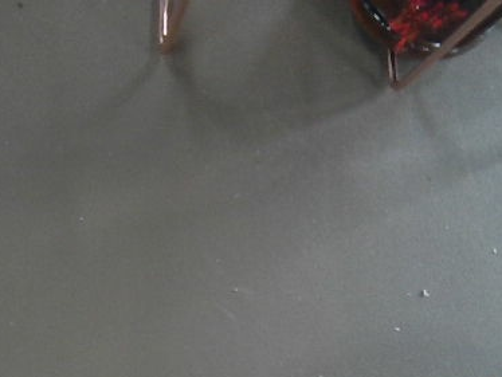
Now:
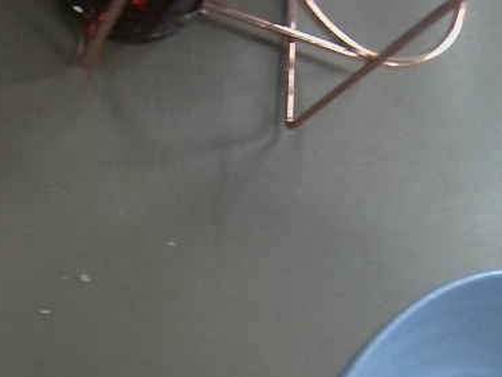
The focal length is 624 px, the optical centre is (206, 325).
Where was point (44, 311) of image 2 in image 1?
[395, 329]
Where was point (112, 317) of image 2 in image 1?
[453, 329]
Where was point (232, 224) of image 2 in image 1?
out of view
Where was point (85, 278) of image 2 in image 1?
[425, 293]
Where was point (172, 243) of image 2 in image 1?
[495, 249]
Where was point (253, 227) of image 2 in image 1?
out of view
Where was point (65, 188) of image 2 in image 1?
[395, 208]
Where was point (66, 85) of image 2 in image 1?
[381, 108]
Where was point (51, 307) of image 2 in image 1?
[400, 325]
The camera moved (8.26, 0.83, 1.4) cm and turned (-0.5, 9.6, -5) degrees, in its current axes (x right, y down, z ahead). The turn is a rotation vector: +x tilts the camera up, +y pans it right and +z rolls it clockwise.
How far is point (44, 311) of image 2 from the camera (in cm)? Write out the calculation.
Match in image 1: (395, 329)
Lens distortion: small
Without the rotation = (395, 329) rotated by (0.5, -9.6, 5) degrees = (285, 335)
Disparity in x = 285 - 44 = 241 px
Pixels from centre = 285 - 206 = 79 px
Depth = (focal length × move right - pixels from centre × move ahead) / disparity = (624 × 8.26 - 79 × 1.4) / 241 = (5154.24 - 110.6) / 241 = 5043.64 / 241 = 20.9 cm
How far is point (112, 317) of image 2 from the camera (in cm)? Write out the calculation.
Match in image 1: (453, 329)
Lens distortion: small
Without the rotation = (453, 329) rotated by (0.5, -9.6, 5) degrees = (338, 340)
Disparity in x = 338 - 112 = 226 px
Pixels from centre = 338 - 206 = 132 px
Depth = (focal length × move right - pixels from centre × move ahead) / disparity = (624 × 8.26 - 132 × 1.4) / 226 = (5154.24 - 184.8) / 226 = 4969.44 / 226 = 22.0 cm
